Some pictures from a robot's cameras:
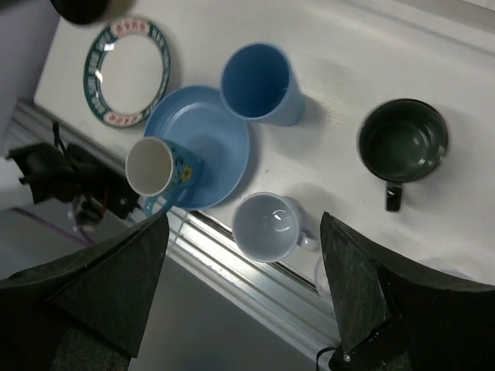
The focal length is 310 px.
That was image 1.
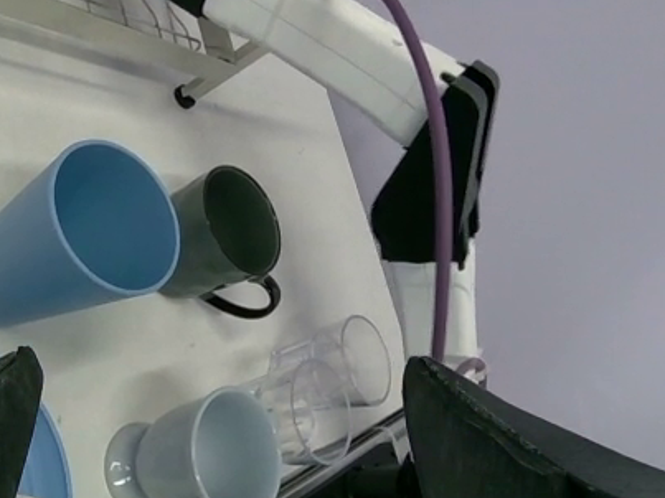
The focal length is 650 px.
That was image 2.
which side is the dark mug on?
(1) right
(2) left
(2) left
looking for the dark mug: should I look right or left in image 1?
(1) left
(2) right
(2) right
